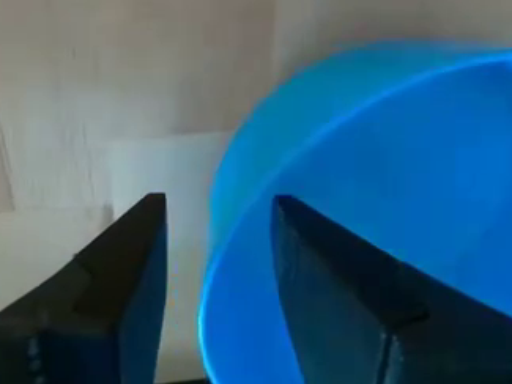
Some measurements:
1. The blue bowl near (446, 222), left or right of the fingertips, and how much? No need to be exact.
8 centimeters to the right
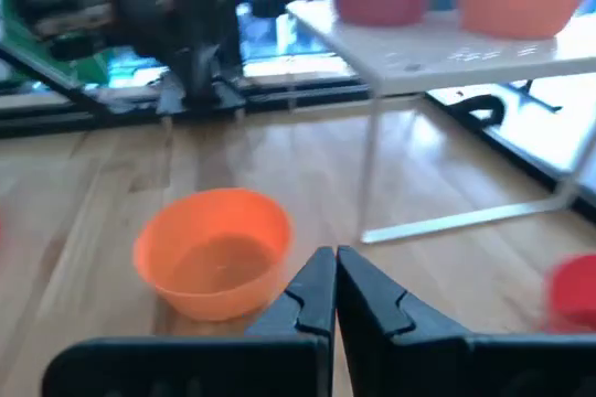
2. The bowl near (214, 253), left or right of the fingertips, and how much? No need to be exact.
9 centimeters to the left
